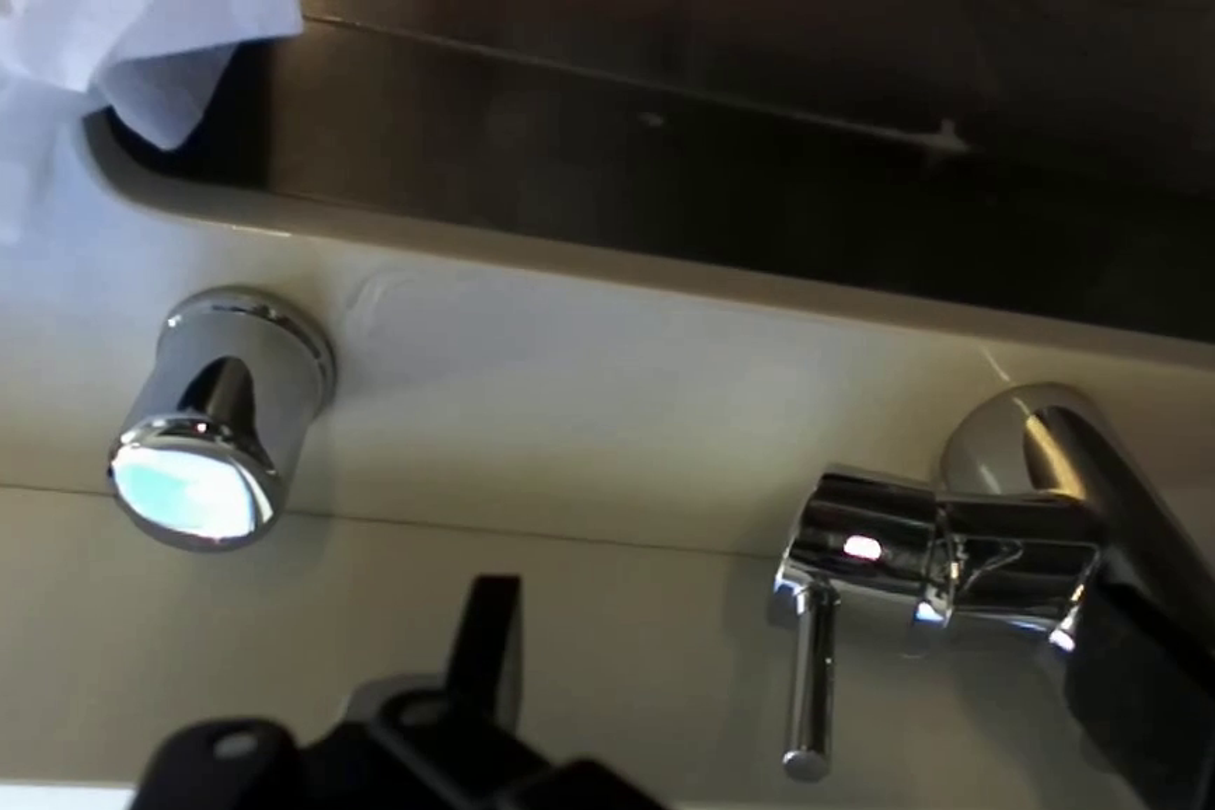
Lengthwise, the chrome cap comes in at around 0.071 metres.
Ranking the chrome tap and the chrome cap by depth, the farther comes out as the chrome tap.
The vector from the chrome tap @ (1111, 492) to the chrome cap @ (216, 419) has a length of 0.244 metres.
